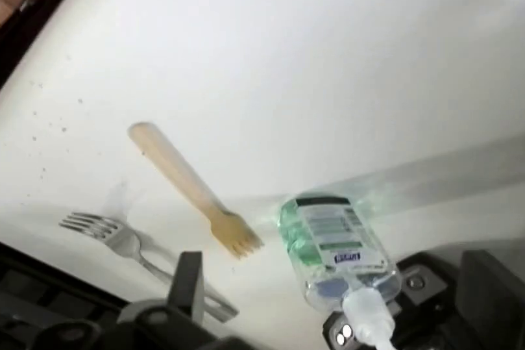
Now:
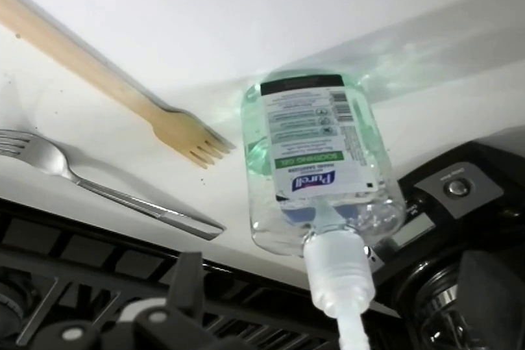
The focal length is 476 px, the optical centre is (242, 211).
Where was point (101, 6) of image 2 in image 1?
[206, 140]
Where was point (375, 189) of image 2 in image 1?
[386, 264]
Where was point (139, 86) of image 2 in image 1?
[211, 194]
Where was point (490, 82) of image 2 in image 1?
[434, 211]
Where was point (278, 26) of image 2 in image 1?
[311, 163]
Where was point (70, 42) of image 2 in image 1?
[177, 160]
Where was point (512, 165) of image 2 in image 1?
[449, 269]
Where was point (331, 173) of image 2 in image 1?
[357, 254]
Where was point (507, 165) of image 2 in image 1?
[446, 269]
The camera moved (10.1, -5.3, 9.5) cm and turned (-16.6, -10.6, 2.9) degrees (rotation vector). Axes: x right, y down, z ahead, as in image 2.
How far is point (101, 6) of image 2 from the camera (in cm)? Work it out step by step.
Same point in image 1: (206, 140)
Lens distortion: small
Corrected for the turn = (206, 140) rotated by (16.6, 10.6, -2.9) degrees = (288, -13)
Parallax in x = 288 - 101 = 187 px
Pixels from centre = 288 - 242 = 46 px
Depth = (focal length × move right - pixels from centre × move ahead) / parallax = (476 × 10.1 - 46 × 9.5) / 187 = (4807.6 - 437) / 187 = 4370.6 / 187 = 23.4 cm
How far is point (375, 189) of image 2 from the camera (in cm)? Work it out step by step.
Same point in image 1: (386, 264)
Lens distortion: small
Corrected for the turn = (386, 264) rotated by (16.6, 10.6, -2.9) degrees = (491, 113)
Parallax in x = 491 - 375 = 116 px
Pixels from centre = 491 - 242 = 249 px
Depth = (focal length × move right - pixels from centre × move ahead) / parallax = (476 × 10.1 - 249 × 9.5) / 116 = (4807.6 - 2365.5) / 116 = 2442.1 / 116 = 21.1 cm
